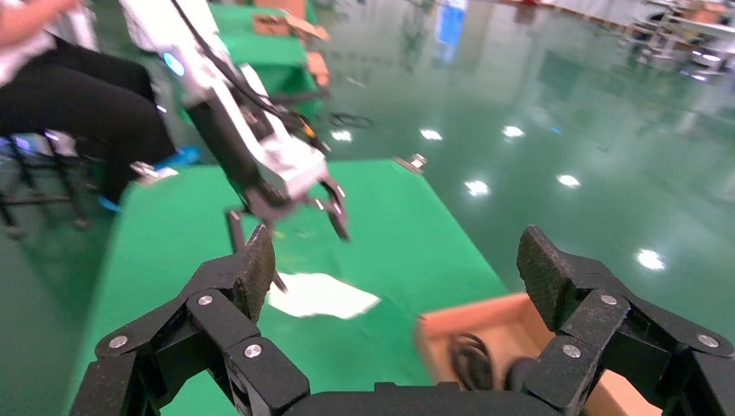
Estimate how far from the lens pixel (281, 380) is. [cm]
About 7.4 centimetres from the camera.
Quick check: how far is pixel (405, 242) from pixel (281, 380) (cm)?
Straight line: 60.8 centimetres.
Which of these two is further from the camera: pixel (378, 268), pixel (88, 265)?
Looks like pixel (88, 265).
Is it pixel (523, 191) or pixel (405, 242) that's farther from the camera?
That would be pixel (523, 191).
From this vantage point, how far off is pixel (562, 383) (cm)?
7.2 centimetres.
